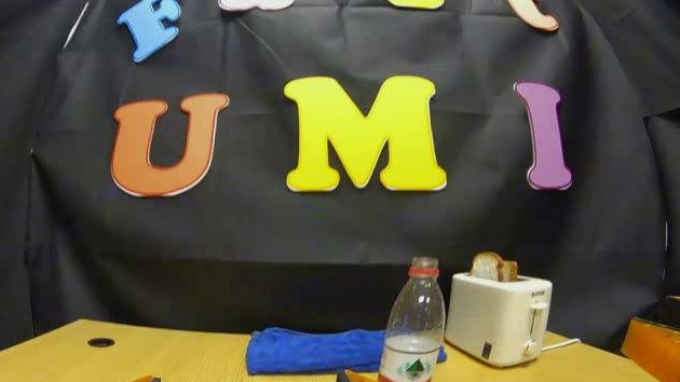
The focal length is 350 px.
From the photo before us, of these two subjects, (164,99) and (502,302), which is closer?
(502,302)

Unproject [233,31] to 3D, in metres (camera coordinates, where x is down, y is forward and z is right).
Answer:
(-0.509, 0.829, -0.255)

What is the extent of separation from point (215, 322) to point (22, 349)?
1.312ft

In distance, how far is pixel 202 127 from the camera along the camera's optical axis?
74.9 centimetres

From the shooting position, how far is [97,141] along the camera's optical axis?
2.318 ft

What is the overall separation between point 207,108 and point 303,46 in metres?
0.300

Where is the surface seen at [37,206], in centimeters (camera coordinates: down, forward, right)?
(1.2, 61.8, -74.4)

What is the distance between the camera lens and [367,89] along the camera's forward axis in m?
0.767

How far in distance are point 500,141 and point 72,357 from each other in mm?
980

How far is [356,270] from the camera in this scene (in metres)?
0.663

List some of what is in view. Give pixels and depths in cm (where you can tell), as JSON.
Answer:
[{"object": "clear water bottle", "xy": [416, 336]}, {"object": "white toaster", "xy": [500, 331], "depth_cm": 46.3}, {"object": "folded blue towel", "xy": [311, 350], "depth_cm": 50.8}]

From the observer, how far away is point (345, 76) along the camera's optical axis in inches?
30.59

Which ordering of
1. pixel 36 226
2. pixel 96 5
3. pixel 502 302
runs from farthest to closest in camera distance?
pixel 96 5, pixel 36 226, pixel 502 302

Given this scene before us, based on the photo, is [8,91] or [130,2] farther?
[130,2]

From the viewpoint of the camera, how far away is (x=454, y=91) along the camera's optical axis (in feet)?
2.537

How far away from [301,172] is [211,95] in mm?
328

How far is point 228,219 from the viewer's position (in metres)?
0.677

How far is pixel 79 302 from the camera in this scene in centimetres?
61.5
